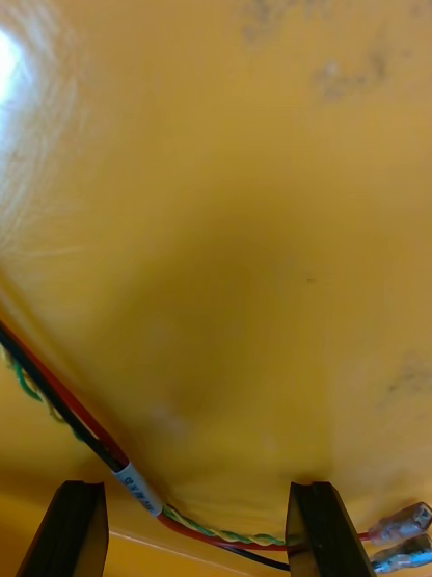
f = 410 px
Query: Please determine how far apart point (34,108) and point (373,484) are. Use cm. Digits only.
Result: 10.5
Query: Which one's further back, point (6,484) or point (34,108)?
Result: point (6,484)
Query: Tell me the distance from the camera to point (39,199). Use cm. Digits only.
Result: 5.0
Query: Tell me how far it is between point (278,541) and point (340,447). Use cm. Digits only.
Result: 5.6
Query: What's the camera depth reading for point (373,484) in cm? Digits only.
Result: 10.0
Query: Which one is less deep in the scene, point (278,541) or point (340,447)?
Result: point (340,447)
Query: Quick one: depth of point (409,513) in cm? Digits only.
Result: 10.6
